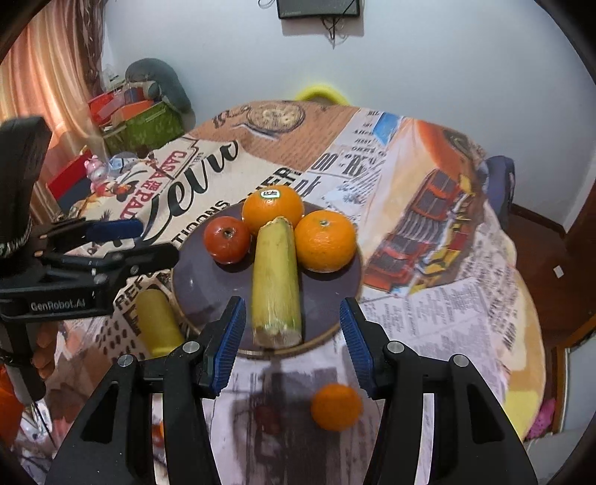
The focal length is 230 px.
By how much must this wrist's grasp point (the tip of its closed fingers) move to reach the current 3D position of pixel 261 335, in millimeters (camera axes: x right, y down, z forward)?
(-22, 25, 24)

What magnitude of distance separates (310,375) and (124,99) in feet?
5.585

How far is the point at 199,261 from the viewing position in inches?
9.35

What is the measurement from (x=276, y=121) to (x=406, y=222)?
35.6 cm

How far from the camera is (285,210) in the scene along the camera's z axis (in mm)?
222

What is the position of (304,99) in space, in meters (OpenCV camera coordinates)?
(0.073, -0.801, 1.064)

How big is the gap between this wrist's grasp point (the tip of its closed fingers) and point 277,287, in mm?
41

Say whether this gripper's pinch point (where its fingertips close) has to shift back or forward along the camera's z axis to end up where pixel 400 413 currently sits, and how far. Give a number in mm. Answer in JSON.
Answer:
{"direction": "back", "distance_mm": 82}

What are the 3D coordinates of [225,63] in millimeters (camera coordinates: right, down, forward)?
(-389, -1084, 1003)

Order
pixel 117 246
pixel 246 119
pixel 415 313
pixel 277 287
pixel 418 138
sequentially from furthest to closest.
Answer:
pixel 246 119, pixel 418 138, pixel 117 246, pixel 415 313, pixel 277 287

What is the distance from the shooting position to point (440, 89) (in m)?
0.774

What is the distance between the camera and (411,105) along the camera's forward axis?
3.008ft

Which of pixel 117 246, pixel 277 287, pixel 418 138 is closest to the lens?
pixel 277 287

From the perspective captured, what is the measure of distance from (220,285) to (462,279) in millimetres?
262

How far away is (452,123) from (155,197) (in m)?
1.356

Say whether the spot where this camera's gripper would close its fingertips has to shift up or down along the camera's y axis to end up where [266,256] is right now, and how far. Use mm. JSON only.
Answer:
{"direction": "up", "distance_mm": 29}

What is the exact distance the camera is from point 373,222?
0.266 meters

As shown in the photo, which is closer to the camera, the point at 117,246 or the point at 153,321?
the point at 153,321

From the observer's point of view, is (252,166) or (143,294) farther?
(252,166)

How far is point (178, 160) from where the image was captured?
0.404m

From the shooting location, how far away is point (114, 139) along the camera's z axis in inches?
41.87

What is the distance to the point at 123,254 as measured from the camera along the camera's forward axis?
110 millimetres

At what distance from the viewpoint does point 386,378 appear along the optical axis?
0.065 metres

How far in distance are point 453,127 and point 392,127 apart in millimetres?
929

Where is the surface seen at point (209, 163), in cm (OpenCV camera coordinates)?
(-14.0, -14.2, 35.9)

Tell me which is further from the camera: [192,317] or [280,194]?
[280,194]

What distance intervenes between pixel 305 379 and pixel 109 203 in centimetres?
41.5
